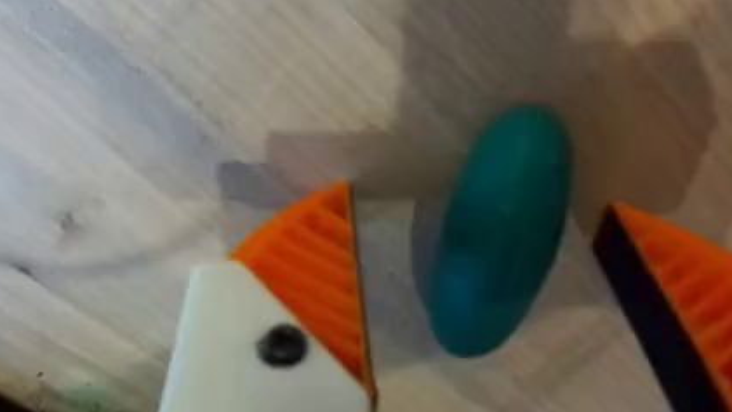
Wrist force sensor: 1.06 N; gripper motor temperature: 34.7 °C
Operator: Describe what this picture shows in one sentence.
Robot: A smooth, elongated teal object lies on a pale, wood-like surface between two orange-tipped gripper fingers, with soft shadows around it.
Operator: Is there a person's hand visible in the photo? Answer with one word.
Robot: No
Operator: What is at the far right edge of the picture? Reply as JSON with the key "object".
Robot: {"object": "orange and black gripper finger"}
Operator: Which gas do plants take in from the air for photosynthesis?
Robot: Carbon dioxide
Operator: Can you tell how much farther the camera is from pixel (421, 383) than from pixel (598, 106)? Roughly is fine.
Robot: 62mm.
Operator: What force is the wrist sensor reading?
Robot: The wrist force sensor reads 1.06 N.
